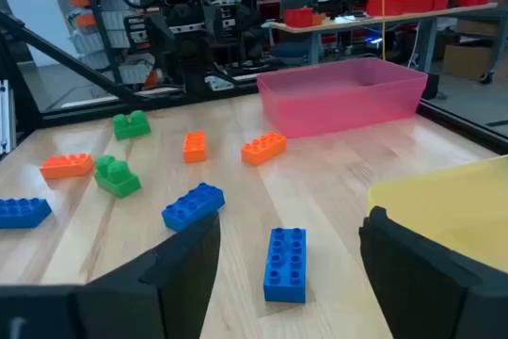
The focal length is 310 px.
After rotating the frame by 180°, which direction from the green block at column 118, row 180, left or right, would you look to find the small blue studded plastic brick at column 13, row 213?
Right
With left and right reversed by mistake, which of the blue block at column 285, row 281 or the green block at column 118, row 180 would be picked as 'the one on the left'?
The blue block
If the box drawn around the small blue studded plastic brick at column 13, row 213 is expanded until it covers the blue block at column 285, row 281 too, which vertical edge of the box stays where it was, the right or left one?
Left
